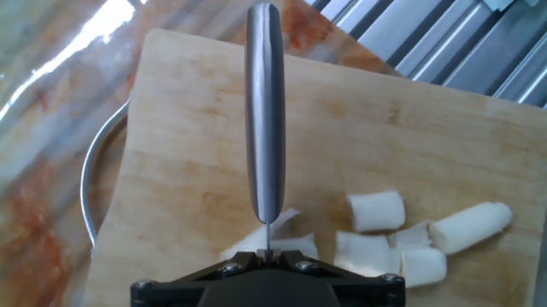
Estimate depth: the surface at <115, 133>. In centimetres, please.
Maybe 31.3 centimeters.
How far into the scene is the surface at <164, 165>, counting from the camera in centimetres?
Depth: 29.6 centimeters.
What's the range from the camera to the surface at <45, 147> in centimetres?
Looks like 31.2 centimeters.
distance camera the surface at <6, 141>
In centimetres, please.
Approximately 31.2 centimeters.
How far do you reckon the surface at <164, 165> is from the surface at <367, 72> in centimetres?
Looks like 17.6 centimeters.
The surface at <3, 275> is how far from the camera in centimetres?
30.1 centimeters from the camera.
